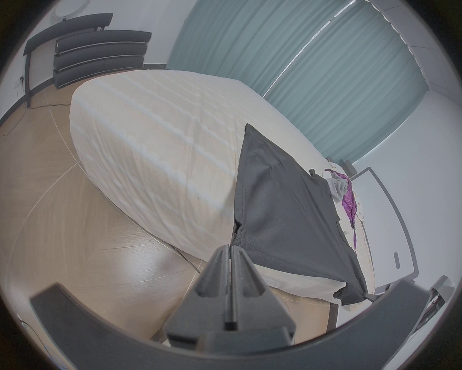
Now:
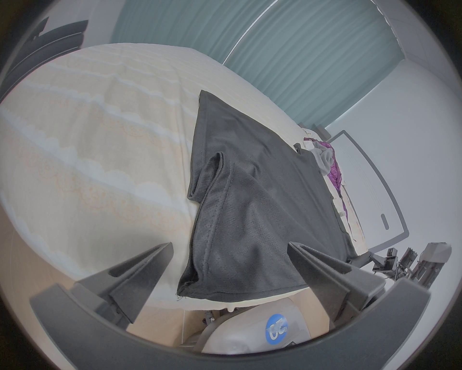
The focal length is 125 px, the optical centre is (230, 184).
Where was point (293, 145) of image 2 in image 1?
[308, 170]
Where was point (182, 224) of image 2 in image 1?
[232, 179]
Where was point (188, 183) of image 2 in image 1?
[236, 167]
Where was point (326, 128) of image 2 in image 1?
[353, 164]
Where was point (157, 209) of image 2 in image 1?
[224, 171]
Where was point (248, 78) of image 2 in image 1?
[284, 110]
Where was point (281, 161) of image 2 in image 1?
[291, 175]
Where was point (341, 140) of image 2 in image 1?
[365, 177]
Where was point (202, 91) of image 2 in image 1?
[247, 124]
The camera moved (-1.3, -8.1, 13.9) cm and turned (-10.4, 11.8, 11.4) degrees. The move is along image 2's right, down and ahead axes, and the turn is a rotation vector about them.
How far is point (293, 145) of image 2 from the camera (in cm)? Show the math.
In image 1: (308, 170)
Lens distortion: too large to triangulate
Depth by eye ≈ 46.4 cm
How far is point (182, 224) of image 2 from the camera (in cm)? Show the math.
In image 1: (232, 179)
Lens distortion: small
Corrected for the turn = (232, 179) rotated by (10.4, -11.8, -11.4) degrees = (202, 158)
Disparity in y = 158 - 224 = -66 px
Pixels from centre = 158 - 184 = -26 px
Depth = (focal length · move down - pixels from centre · move ahead) / disparity = (125 · (-8.1) - (-26) · 13.9) / (-66) = (-1012.5 - (-361.4)) / (-66) = -651.1 / (-66) = 9.9 cm
